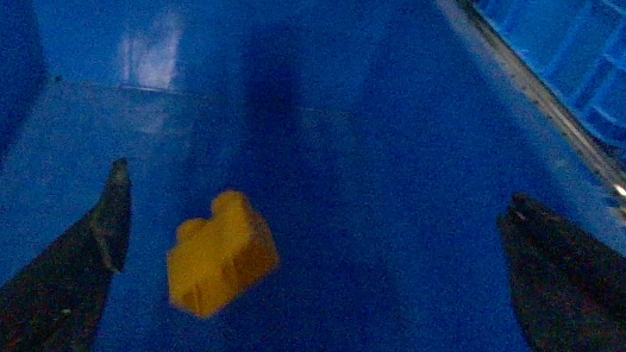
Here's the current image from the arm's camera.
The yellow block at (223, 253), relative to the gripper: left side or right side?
My answer: left.
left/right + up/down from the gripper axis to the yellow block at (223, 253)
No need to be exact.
Move 3 cm to the left and 14 cm down.
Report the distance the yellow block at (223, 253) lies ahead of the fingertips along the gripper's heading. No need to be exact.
Looks like 12 cm.
